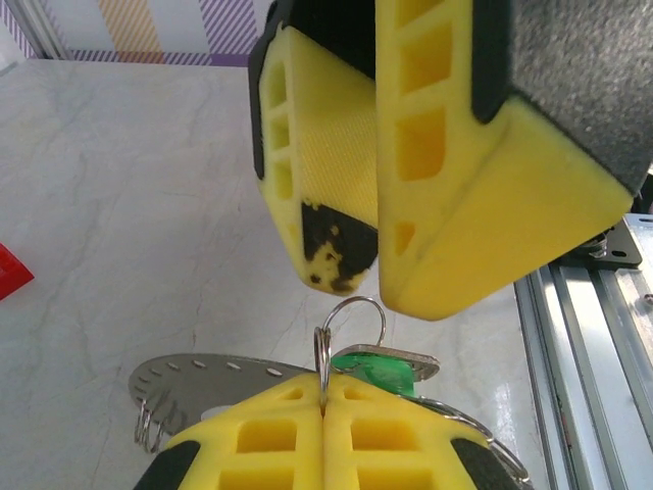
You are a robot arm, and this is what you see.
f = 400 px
Between the spot at pixel (327, 77) and the spot at pixel (129, 431), the one closer to the camera is the spot at pixel (327, 77).
The direct distance between the spot at pixel (327, 77) and the spot at pixel (423, 409) works out to 3 in.
As far as I can tell, the spot at pixel (355, 393) is 3 in from the camera.
Weighing the spot at pixel (176, 451) against the spot at pixel (216, 207) for camera distance, the nearer is the spot at pixel (176, 451).
